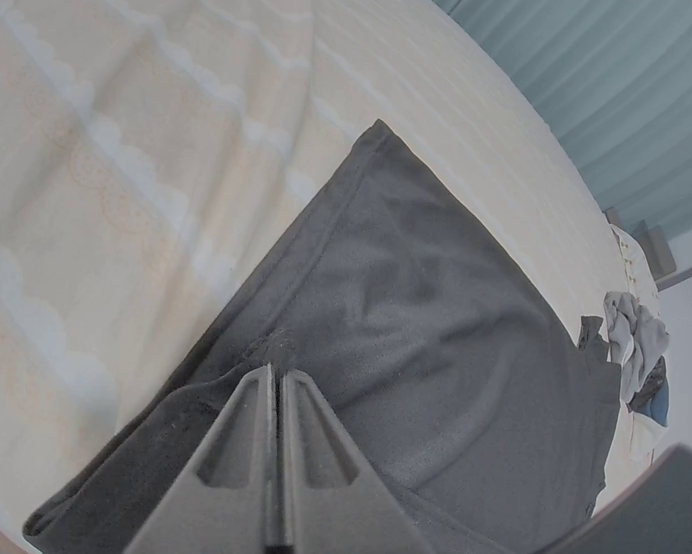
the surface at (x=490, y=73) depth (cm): 66.0
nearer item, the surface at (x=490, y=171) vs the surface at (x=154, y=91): surface at (x=154, y=91)
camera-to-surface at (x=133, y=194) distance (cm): 10.5
